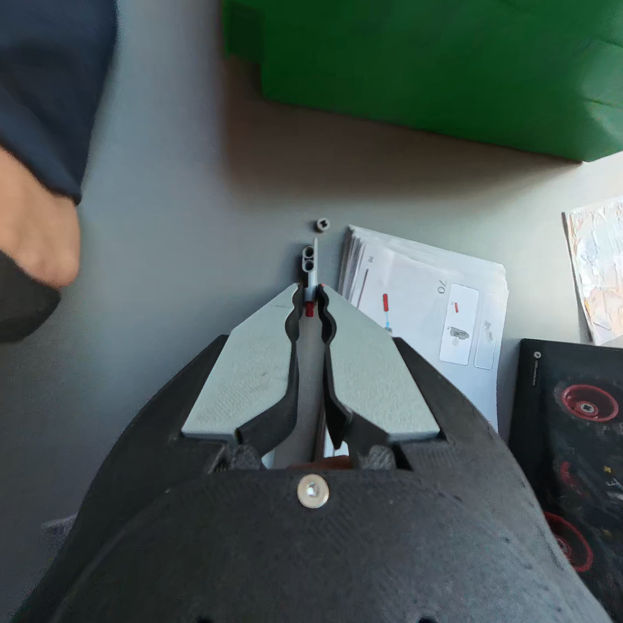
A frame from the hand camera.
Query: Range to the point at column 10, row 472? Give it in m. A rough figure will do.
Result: The point at column 10, row 472 sits about 0.12 m away.
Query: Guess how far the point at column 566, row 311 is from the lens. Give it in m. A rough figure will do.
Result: Around 0.21 m.
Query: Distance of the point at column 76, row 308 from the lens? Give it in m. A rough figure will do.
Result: About 0.13 m.
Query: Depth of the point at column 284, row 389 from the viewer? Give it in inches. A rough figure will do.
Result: I'd say 3 in.
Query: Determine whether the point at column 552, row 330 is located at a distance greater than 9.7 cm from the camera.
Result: yes
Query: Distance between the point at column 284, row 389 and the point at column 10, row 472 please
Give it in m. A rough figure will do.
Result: They're about 0.15 m apart.
